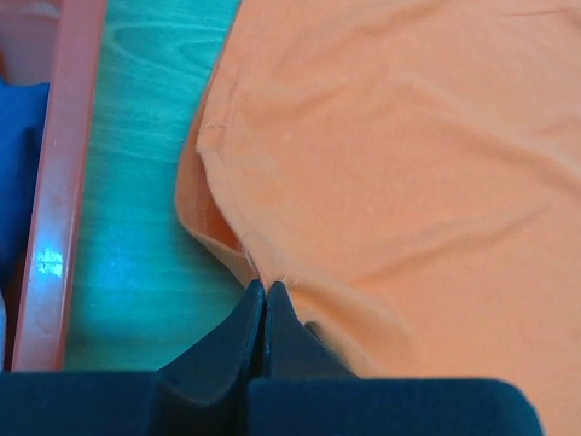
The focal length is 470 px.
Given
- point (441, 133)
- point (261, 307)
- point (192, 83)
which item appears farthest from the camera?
point (441, 133)

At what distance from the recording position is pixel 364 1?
308 mm

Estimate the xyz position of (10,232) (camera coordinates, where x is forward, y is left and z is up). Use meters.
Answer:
(0.167, 0.100, -0.005)

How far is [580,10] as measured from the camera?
0.390 metres

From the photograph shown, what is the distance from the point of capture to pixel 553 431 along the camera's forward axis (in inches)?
11.85

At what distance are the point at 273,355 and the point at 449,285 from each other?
0.225 metres

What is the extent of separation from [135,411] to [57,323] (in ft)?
0.421

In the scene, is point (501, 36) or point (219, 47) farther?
point (501, 36)

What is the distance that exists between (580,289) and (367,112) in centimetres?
20.2

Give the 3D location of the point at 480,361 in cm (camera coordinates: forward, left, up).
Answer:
(28.9, -11.7, -8.9)

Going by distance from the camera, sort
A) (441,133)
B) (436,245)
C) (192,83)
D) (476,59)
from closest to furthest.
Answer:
(192,83) < (436,245) < (441,133) < (476,59)

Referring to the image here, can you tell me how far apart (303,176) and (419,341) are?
116mm

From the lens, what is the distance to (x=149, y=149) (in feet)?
0.802

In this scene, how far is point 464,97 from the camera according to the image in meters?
0.324

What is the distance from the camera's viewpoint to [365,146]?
0.940 feet

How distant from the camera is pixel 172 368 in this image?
8.3 cm

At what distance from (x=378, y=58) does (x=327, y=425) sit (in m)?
0.300

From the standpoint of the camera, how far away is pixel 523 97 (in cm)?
34.8

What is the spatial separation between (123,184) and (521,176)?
261 mm

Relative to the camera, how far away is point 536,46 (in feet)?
1.197

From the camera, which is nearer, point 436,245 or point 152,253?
point 152,253

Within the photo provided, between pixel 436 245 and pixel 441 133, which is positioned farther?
pixel 441 133

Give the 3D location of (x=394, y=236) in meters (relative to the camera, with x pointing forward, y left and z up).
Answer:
(0.279, -0.061, -0.011)
